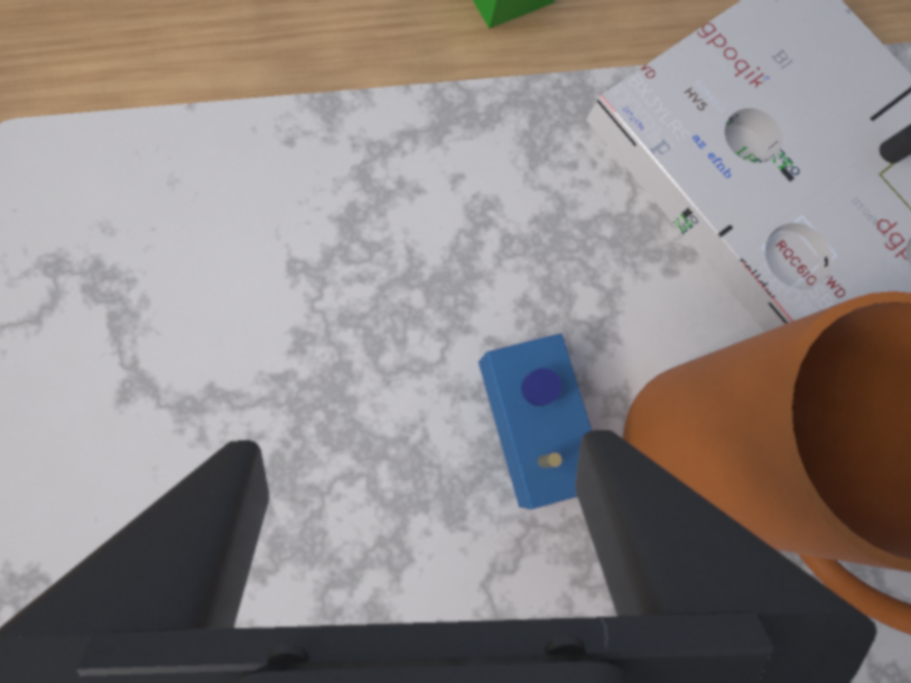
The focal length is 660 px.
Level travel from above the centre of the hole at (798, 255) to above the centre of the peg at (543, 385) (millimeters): 131
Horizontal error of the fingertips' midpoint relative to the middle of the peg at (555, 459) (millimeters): 55
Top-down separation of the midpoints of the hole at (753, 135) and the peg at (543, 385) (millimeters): 154
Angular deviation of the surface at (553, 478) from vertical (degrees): 90
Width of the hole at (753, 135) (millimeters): 27
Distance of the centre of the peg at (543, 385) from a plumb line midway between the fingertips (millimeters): 63
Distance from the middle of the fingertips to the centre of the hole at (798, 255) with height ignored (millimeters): 194
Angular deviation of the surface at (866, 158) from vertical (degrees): 90
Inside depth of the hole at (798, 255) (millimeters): 8
